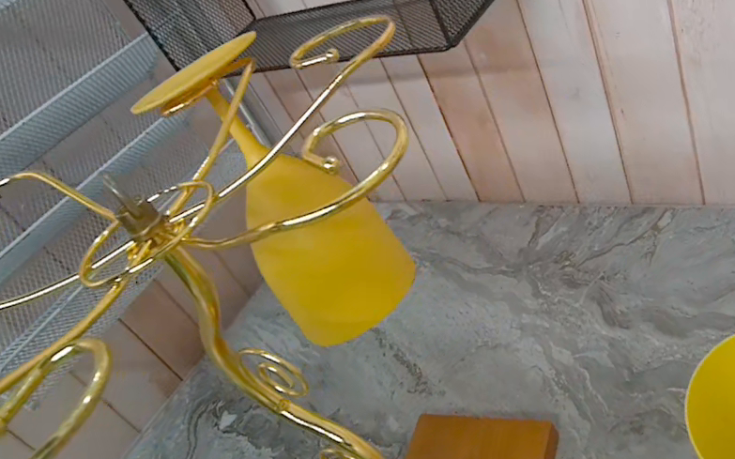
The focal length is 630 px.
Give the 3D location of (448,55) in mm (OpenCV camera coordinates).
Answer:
(90, -175, 674)

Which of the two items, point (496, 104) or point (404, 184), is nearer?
point (496, 104)

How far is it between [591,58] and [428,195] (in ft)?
1.06

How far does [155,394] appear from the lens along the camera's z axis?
855mm

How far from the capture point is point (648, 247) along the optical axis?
56.6cm

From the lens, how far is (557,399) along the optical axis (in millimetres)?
511

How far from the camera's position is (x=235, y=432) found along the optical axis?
692mm

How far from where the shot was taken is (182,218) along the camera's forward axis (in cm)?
30.6

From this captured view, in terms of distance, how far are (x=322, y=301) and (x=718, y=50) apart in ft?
1.26

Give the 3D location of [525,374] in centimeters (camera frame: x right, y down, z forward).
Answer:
(14.2, 12.0, 54.7)

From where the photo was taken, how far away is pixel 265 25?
70.1 cm

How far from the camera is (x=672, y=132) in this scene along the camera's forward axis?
561 millimetres

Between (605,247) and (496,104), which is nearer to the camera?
(605,247)

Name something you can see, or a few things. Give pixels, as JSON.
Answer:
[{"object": "yellow wine glass", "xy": [330, 256]}]

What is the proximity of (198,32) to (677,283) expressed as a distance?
1.749ft

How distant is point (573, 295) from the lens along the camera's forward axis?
578 millimetres

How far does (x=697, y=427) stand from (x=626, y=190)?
1.363ft

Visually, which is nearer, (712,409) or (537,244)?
(712,409)
